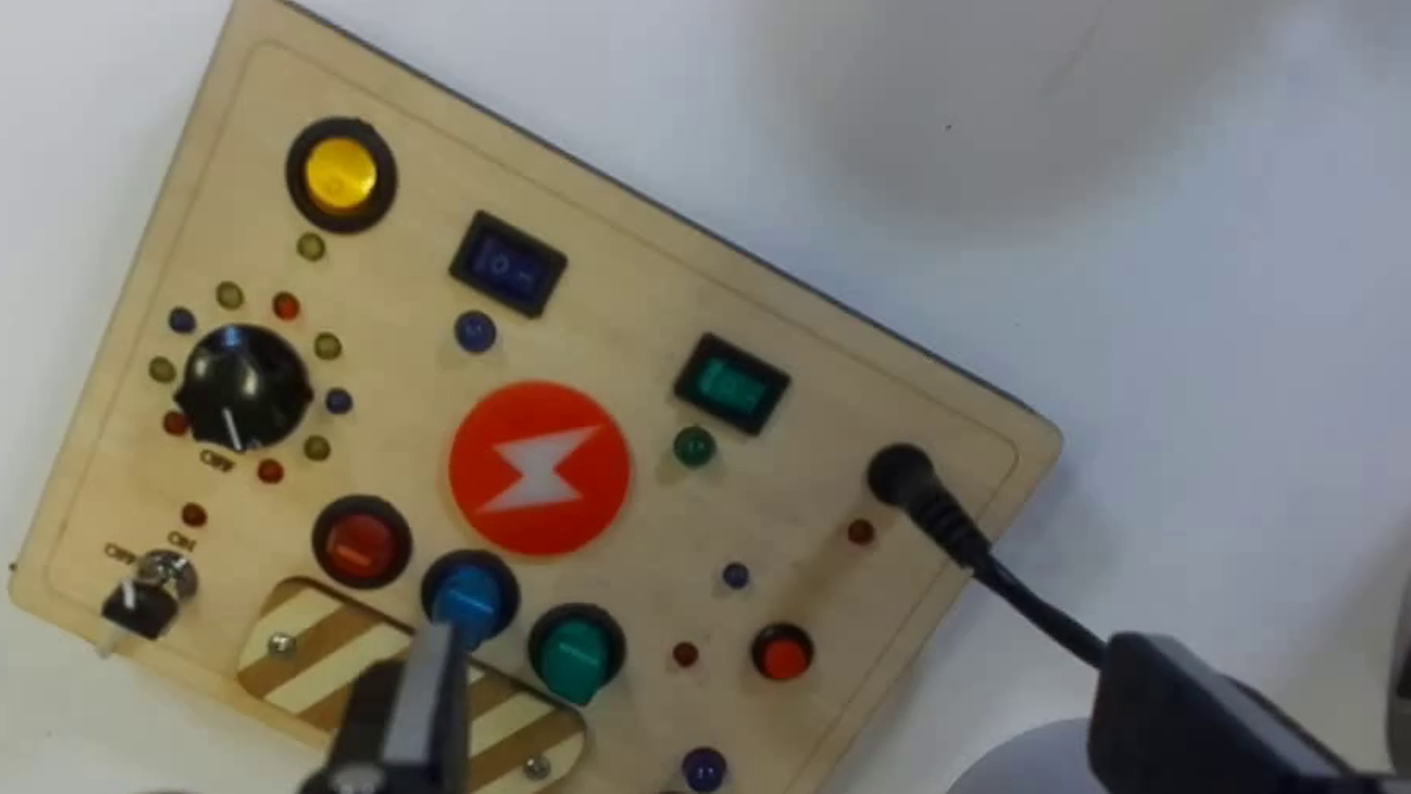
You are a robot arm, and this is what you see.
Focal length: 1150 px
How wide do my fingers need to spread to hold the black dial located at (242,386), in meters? Looks like 0.026 m.
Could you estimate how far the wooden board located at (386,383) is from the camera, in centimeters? Estimated at 24.6 cm.
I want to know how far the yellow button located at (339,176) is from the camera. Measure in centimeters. The depth is 23.0 cm.
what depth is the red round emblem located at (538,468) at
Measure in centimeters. 24.9 cm.
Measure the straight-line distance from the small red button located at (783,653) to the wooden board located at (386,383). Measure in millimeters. Just about 105 mm.
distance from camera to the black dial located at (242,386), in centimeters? 23.7 cm or so.
